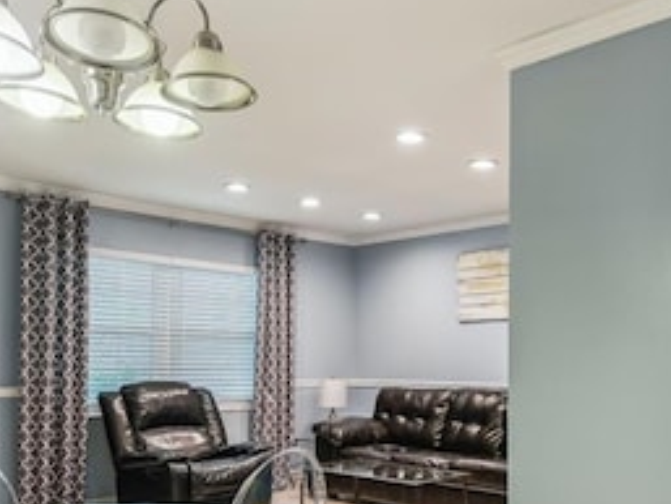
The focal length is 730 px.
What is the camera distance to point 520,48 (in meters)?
2.85

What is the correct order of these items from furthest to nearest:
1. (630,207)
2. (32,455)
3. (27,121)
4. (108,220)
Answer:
1. (108,220)
2. (32,455)
3. (27,121)
4. (630,207)

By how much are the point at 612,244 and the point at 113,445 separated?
12.4ft

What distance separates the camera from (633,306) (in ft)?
7.92

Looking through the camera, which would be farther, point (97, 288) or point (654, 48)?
point (97, 288)

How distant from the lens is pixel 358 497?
17.0 feet

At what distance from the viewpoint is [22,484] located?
4821mm

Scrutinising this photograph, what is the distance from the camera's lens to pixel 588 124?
265cm

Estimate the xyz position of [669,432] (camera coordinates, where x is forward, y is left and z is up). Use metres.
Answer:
(2.26, -1.11, -0.60)

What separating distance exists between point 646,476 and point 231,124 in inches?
105

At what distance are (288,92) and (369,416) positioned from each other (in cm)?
410

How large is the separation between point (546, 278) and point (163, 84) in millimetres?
1551

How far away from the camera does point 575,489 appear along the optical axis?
2.48 meters

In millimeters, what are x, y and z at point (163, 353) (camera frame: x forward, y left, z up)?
(5957, 1373, -852)

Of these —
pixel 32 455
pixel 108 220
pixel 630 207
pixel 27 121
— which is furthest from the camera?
pixel 108 220

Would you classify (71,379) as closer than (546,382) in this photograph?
No

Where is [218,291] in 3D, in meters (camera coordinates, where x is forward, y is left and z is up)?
(6.33, 0.98, -0.37)

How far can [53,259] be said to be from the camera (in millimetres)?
5173

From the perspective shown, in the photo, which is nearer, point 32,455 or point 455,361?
point 32,455

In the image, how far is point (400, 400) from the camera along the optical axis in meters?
6.06

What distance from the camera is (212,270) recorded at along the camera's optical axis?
20.7 feet

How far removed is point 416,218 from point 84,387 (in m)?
2.94

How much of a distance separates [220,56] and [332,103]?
1794mm
